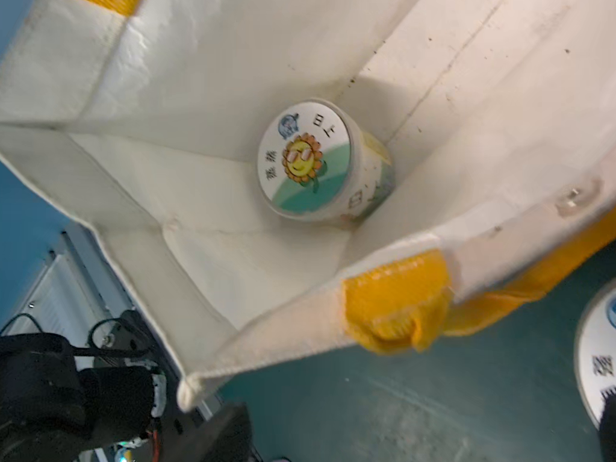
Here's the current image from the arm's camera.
camera range to the point at column 144, row 300 (inches):
8
the point at column 559, row 17 depth from viewpoint (inches):
10
camera-to-point at column 612, row 414 distance (inches):
3
the point at column 507, row 363 or the point at column 291, row 452 in front:
point at column 507, row 363
the point at column 114, row 299 distance from lens (inches):
22
lens-to-point at column 385, row 275 distance (inches):
5
estimated 3D distance, the point at column 385, row 275 to the point at column 612, row 414 (inches):
3
distance the point at column 559, row 17 to the point at column 144, row 300 (inches):
12
